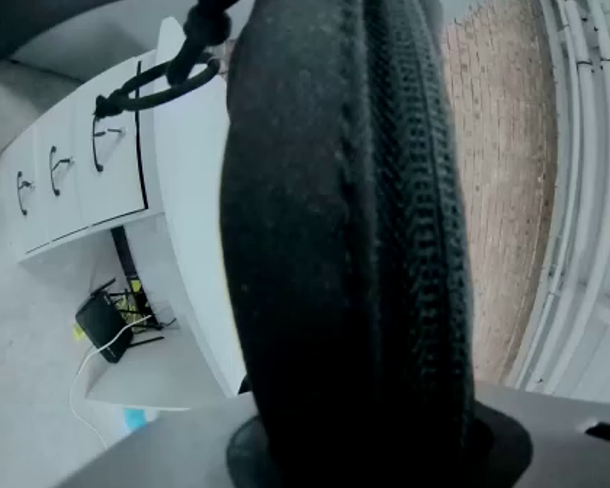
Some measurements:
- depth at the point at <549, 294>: 999 millimetres
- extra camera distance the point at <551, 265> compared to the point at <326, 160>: 904 millimetres
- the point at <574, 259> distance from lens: 792 millimetres
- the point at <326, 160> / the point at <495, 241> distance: 1440 millimetres
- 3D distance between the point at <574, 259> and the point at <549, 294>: 373 millimetres
